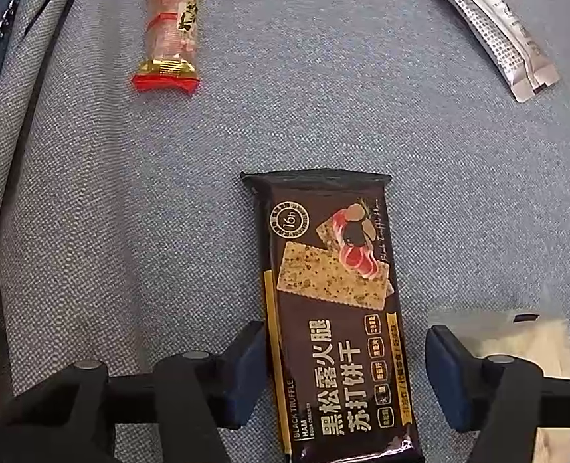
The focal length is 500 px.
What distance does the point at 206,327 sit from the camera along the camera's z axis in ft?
0.552

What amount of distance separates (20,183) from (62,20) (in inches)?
3.00

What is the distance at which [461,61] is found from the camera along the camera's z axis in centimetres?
21.8

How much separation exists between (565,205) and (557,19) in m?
0.124

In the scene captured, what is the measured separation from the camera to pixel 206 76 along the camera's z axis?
20.0cm

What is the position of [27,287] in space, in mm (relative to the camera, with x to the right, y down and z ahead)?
(-80, 17, 136)

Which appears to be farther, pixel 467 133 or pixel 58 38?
pixel 467 133

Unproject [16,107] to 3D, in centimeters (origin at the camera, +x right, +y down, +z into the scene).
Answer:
(-9.7, -4.2, 15.4)

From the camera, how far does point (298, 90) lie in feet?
0.660

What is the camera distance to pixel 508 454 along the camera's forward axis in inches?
2.47

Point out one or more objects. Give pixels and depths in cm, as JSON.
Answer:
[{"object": "red candy", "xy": [171, 29], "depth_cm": 19.5}, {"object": "black truffle cracker pack", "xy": [339, 318], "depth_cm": 15.5}, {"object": "grey sofa cushion", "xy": [299, 72], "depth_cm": 20.4}]

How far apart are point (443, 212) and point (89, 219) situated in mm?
133

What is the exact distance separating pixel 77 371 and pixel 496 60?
0.221 meters

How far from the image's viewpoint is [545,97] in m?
0.220

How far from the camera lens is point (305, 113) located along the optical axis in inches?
7.81

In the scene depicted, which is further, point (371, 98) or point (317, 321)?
point (371, 98)

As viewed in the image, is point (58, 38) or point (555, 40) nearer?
point (58, 38)

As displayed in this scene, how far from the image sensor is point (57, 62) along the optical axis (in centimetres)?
16.9
